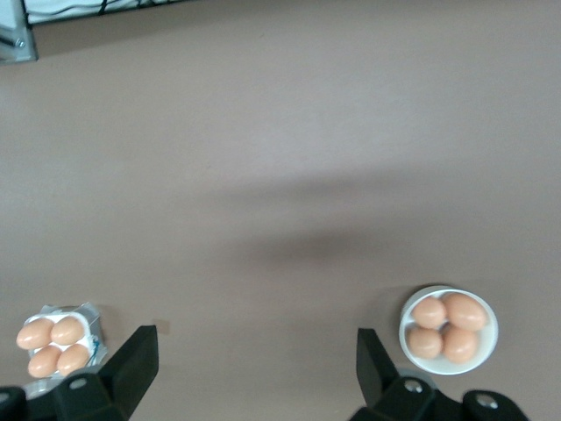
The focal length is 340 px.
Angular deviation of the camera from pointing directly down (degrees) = 10
